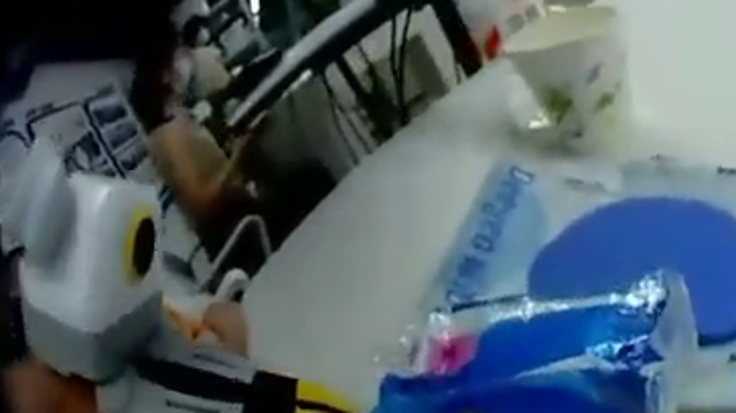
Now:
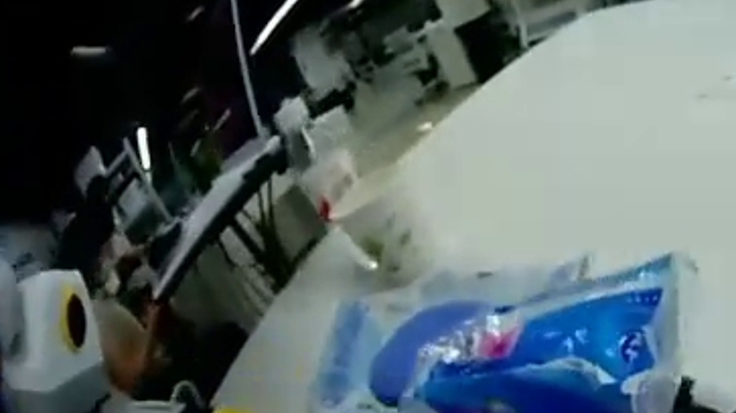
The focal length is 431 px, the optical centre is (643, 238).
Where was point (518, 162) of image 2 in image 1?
out of view
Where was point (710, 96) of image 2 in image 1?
out of view
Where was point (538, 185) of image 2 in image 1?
out of view
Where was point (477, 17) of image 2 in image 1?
out of view
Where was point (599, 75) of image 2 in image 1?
out of view
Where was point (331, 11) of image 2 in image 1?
out of view
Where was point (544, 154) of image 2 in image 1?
out of view
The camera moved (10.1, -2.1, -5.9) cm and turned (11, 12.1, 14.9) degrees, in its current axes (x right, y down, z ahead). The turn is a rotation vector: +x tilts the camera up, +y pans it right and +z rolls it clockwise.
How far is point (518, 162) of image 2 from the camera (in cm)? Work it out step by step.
Same point in image 1: out of view, so can't triangulate
Estimated depth ≈ 42.9 cm
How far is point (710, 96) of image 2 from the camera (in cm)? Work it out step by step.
Same point in image 1: out of view, so can't triangulate
Estimated depth ≈ 42.7 cm
